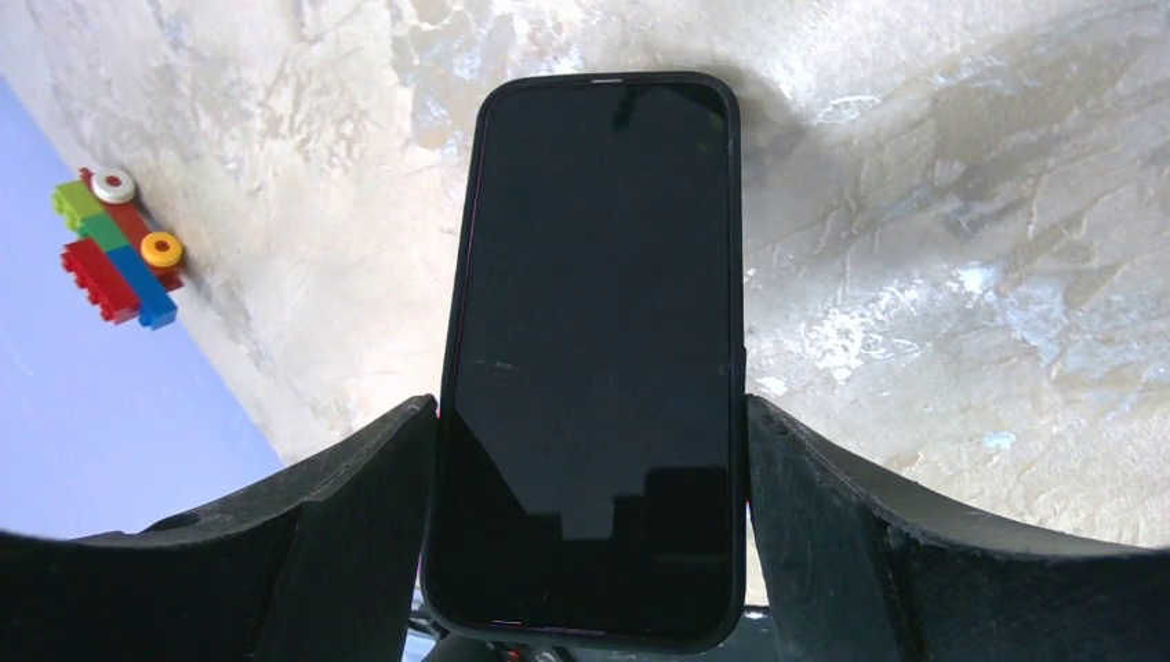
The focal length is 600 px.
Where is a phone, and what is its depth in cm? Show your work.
Pixel: (582, 548)
Edges: (446, 351), (742, 364)
Size in pixels = sqrt((742 - 446)^2 + (364 - 351)^2) = 296 px
Physical size ≈ 7.5 cm
Depth = focal length * physical size / size in pixels = 600 * 7.5 / 296 = 15.2 cm
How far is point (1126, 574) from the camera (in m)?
0.043
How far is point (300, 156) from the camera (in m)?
0.329
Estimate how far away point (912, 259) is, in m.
0.169
